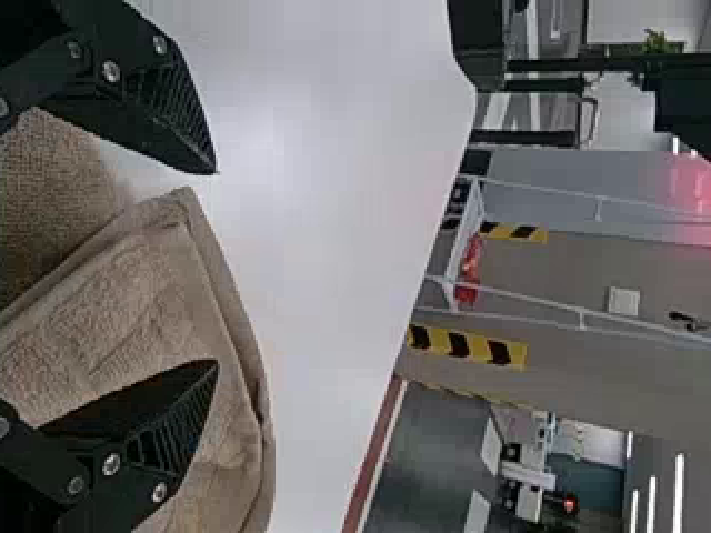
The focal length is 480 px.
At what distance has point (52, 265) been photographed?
21.3 cm

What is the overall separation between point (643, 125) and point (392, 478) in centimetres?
617.0

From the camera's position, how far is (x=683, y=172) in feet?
7.621

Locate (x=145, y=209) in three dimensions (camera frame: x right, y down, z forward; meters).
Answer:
(-0.098, -0.027, 0.236)

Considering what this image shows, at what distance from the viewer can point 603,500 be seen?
11352mm

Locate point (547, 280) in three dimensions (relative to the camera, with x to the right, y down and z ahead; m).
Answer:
(0.888, 0.067, 2.159)

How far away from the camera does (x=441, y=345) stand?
221.5 centimetres

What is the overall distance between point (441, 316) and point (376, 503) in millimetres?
1473

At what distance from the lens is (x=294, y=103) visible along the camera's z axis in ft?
1.254

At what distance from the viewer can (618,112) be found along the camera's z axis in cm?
664.9

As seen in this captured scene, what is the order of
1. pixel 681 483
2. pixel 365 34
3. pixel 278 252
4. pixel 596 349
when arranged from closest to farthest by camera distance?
pixel 278 252
pixel 365 34
pixel 596 349
pixel 681 483

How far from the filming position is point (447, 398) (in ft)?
13.881

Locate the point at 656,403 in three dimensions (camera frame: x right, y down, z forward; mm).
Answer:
(1272, 579, 1928)

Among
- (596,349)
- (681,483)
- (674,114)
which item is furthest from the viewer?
(681,483)

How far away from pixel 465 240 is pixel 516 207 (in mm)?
552

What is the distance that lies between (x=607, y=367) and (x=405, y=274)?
1.644m

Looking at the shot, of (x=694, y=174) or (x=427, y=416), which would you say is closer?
(x=694, y=174)

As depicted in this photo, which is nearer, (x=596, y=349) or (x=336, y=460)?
(x=336, y=460)

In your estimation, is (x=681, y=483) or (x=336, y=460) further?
(x=681, y=483)

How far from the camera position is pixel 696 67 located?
1.592 metres

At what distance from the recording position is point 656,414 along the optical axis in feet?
6.711

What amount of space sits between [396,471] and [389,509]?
0.249 metres

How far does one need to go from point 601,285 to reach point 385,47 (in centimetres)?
191.2
